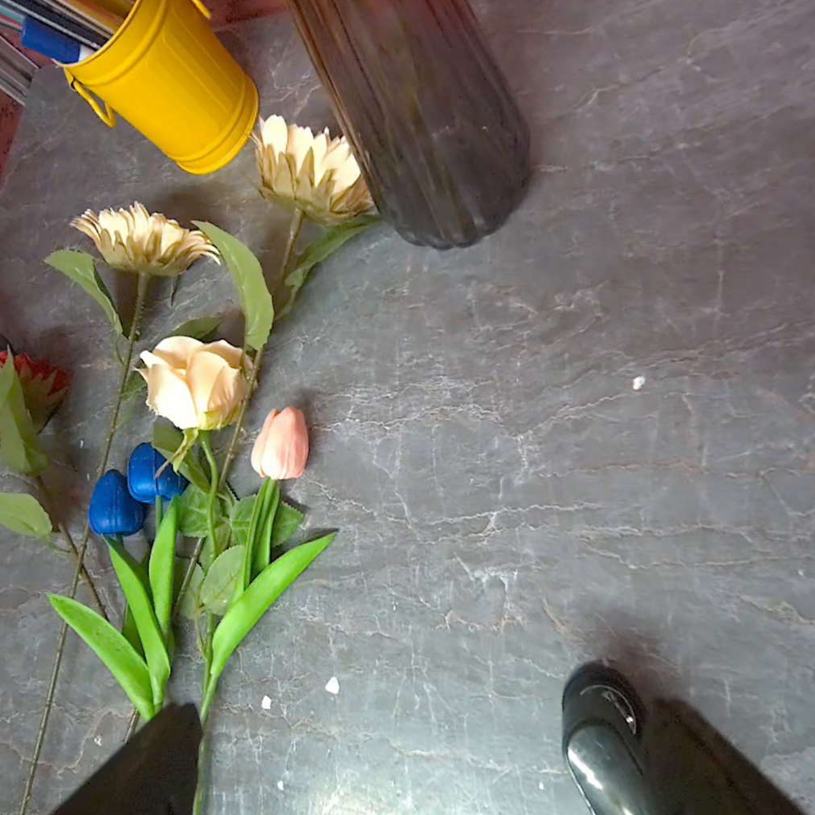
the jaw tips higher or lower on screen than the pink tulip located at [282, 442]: Lower.
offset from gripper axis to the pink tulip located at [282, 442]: Left: 0.085 m, down: 0.069 m.
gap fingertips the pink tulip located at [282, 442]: 0.259 m.
